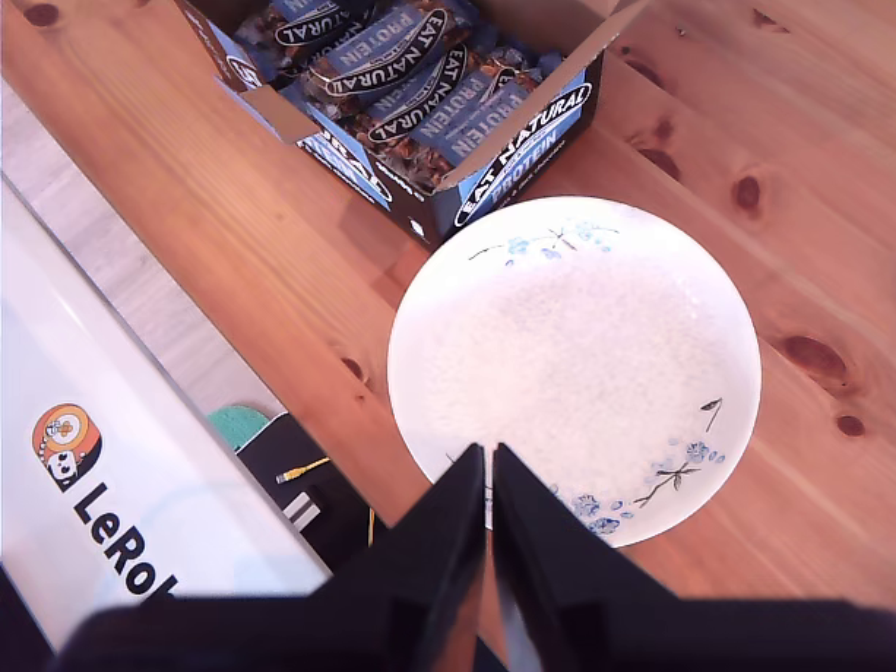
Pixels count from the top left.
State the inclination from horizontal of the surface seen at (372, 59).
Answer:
About 10 degrees
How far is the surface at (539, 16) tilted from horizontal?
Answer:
About 87 degrees
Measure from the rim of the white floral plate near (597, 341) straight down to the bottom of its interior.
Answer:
About 3 centimetres
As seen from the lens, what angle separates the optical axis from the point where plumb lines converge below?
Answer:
About 21 degrees
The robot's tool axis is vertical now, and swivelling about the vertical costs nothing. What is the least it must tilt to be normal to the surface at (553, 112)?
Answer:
About 81 degrees
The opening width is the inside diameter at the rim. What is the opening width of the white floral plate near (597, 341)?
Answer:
About 18 centimetres
